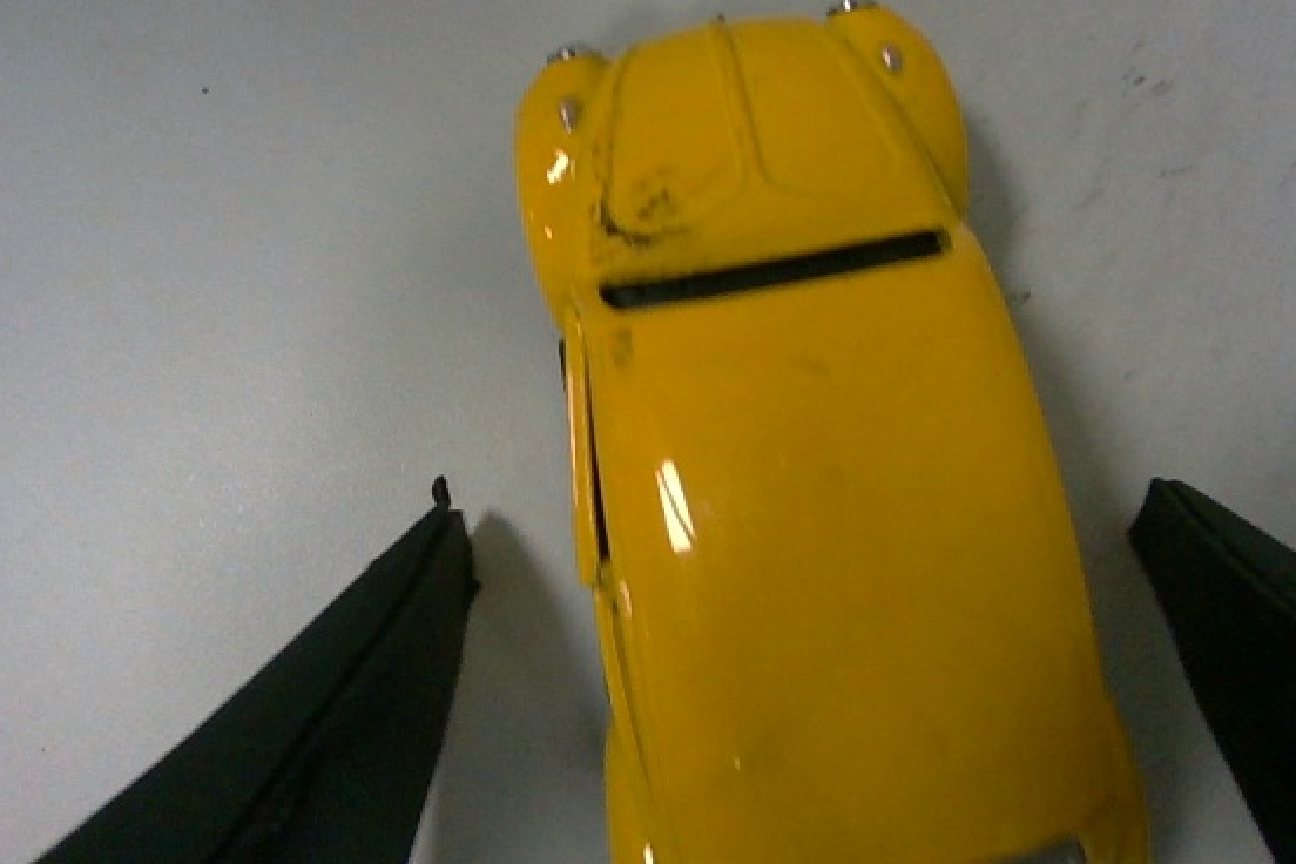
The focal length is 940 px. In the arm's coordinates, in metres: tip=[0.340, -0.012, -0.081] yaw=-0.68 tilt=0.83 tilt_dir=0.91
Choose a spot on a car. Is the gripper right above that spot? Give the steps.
Car: at (806, 489)
Going straight down, the gripper lands at: (762, 521)
Gap right in the image ≈ 0.002 m
Gap up in the image ≈ 0.000 m
Image right, in the arm's axes = (cos(yaw), sin(yaw)) = (cos(-0.68), sin(-0.68)) = (0.778, -0.629)
Image up, in the arm's axes = (-sin(yaw), cos(yaw)) = (0.629, 0.778)
Move = gap right × image right + gap up × image up = 0.002 × (0.778, -0.629) + 0.000 × (0.629, 0.778) = (0.002, -0.001) m
Target = tip + move = (0.340, -0.012) + (0.002, -0.001) = (0.342, -0.013) m
Length of the move = √(0.002² + (-0.001)²) = 0.002 m
Lined up (within 0.02 m)? 0.002 < 0.02, so yes
